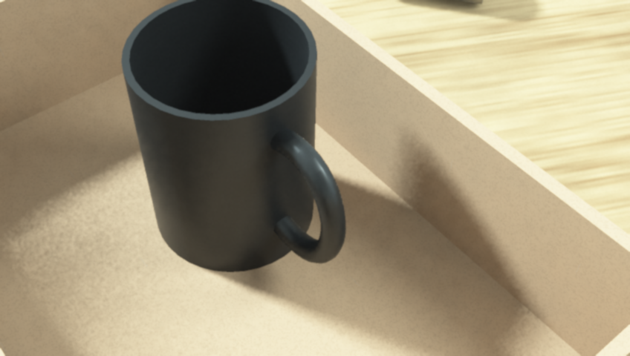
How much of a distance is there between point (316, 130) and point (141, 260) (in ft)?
0.381

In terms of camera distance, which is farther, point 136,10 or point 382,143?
point 136,10

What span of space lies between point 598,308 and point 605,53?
0.210 metres

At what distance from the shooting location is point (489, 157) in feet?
1.028

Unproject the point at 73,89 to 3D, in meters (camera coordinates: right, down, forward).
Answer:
(-0.131, -0.048, 0.424)

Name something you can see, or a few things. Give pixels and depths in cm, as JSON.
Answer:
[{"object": "mug", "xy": [234, 158], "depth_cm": 29.7}]

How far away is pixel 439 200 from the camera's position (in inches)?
14.09

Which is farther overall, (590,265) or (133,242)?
(133,242)

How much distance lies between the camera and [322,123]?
411 millimetres

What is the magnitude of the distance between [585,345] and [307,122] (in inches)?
5.79

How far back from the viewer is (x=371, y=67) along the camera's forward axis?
349mm

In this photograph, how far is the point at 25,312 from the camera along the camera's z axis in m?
0.339

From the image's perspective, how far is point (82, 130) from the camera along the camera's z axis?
41.0 cm

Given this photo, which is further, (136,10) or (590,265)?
(136,10)

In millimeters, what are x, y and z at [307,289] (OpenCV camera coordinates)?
(-3, 50, 349)

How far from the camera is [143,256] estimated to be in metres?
0.359

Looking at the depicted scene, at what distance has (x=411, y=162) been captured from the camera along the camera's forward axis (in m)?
0.361

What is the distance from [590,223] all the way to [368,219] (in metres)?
0.117
